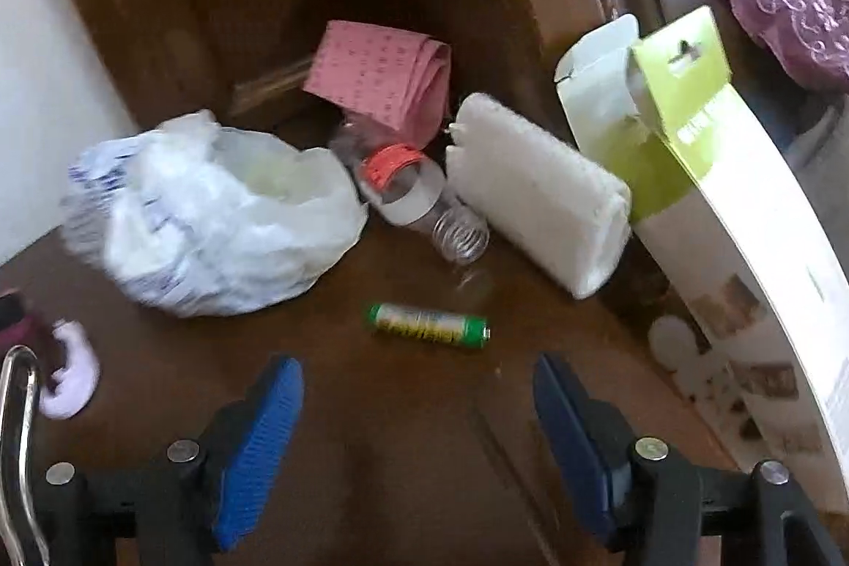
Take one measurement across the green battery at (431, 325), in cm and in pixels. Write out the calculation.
Real size ≈ 4.5 cm
Edge pixels: (367, 316), (490, 335)
Apparent size = √((490 − 367)² + (335 − 316)²) = 124 px
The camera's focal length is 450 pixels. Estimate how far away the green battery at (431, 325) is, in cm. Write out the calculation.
Distance from the camera = focal length × real size ÷ apparent size = 450 × 4.5 ÷ 124 = 16.3 cm
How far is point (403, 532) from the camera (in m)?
0.12
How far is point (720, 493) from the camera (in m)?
0.06
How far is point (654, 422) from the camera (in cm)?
12.2
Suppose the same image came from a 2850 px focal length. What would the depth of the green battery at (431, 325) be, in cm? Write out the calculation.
Distance from the camera = focal length × real size ÷ apparent size = 2850 × 4.5 ÷ 124 = 103.4 cm
